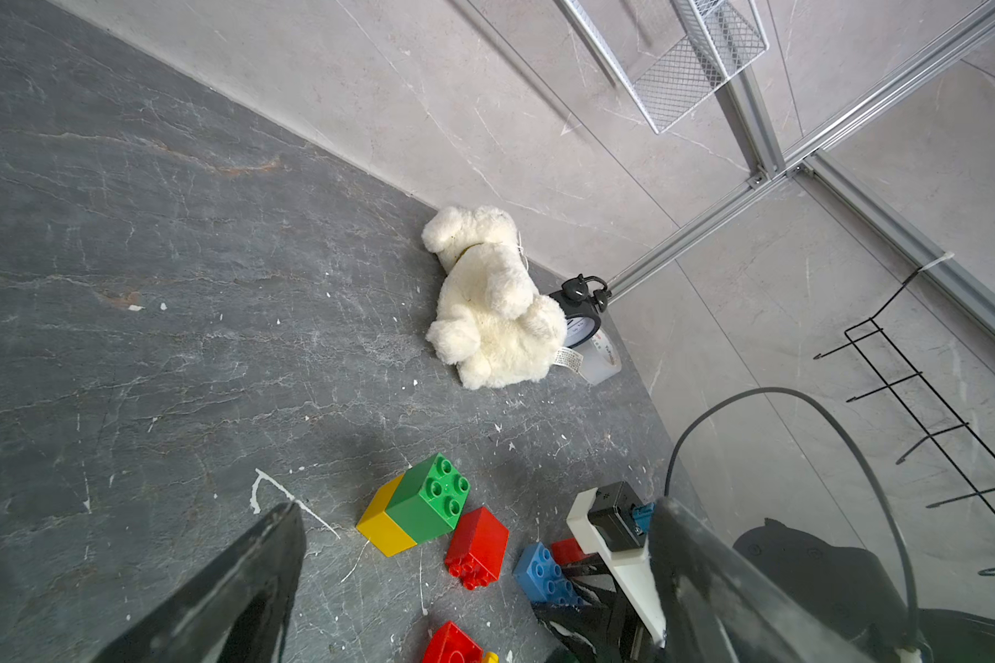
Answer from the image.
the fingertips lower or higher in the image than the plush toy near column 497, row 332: Lower
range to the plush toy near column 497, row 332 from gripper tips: 315 mm
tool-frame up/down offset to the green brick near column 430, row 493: Down 102 mm
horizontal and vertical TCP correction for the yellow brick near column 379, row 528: Left 66 mm and down 146 mm
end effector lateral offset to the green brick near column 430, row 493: Left 27 mm
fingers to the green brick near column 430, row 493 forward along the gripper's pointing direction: 92 mm
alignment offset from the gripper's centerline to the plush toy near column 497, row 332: Right 23 mm and down 111 mm
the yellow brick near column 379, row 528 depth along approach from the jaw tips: 102 mm
